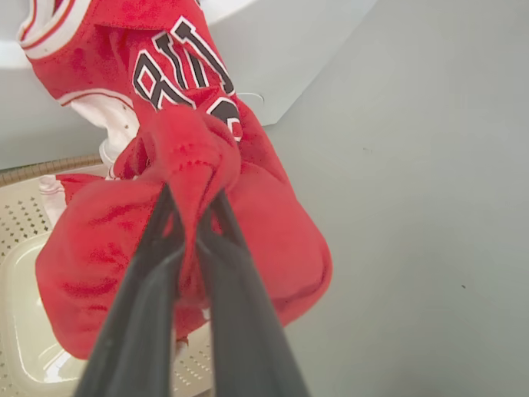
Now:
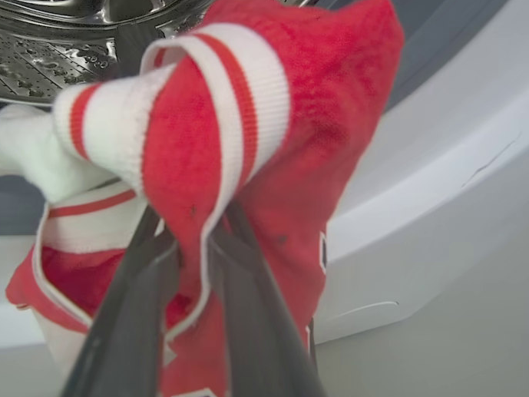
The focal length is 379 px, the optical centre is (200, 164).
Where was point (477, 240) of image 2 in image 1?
[311, 39]
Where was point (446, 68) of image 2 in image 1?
out of view
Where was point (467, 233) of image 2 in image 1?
[301, 29]
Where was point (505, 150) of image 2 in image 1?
out of view
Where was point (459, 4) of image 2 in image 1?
out of view
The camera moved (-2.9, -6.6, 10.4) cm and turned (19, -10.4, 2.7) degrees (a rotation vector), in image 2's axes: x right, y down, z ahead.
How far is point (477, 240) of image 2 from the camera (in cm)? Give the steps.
In image 1: (311, 39)
Lens distortion: too large to triangulate
Depth ~ 28.8 cm
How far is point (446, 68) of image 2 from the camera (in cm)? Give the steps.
In image 1: out of view, so can't triangulate
Depth ~ 17.2 cm
